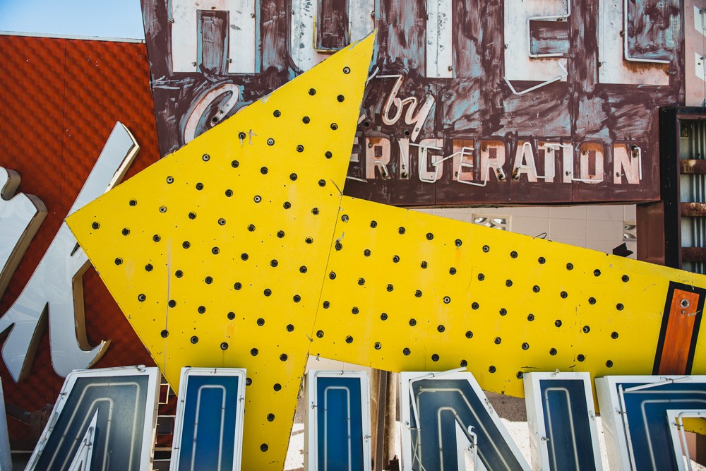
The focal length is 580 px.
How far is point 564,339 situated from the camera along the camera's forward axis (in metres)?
5.40

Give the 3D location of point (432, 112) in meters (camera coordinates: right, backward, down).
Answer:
(0.90, -6.57, -1.40)

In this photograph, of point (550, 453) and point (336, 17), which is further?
point (336, 17)

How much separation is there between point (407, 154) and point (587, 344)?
2.73 m

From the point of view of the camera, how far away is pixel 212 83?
642cm

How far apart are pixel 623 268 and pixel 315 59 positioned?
3.89 meters

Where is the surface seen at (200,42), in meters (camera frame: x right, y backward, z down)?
(-1.70, -6.44, -2.14)

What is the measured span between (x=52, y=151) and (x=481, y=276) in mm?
5260

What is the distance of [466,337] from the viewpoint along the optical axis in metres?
5.34

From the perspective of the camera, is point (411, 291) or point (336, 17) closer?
point (411, 291)

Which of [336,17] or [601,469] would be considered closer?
[601,469]

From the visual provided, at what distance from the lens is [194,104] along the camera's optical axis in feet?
21.0

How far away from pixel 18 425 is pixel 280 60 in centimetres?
520

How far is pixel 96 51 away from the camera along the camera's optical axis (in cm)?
702

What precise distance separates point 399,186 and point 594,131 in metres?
2.35

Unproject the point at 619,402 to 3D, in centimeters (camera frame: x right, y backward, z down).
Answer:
(234, -507, 146)

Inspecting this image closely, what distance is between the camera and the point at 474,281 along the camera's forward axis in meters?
5.38

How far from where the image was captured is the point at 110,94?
7023 mm

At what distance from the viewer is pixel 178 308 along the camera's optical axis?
5109 mm

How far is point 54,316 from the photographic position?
263 inches

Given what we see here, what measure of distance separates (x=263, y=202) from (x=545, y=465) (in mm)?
3315
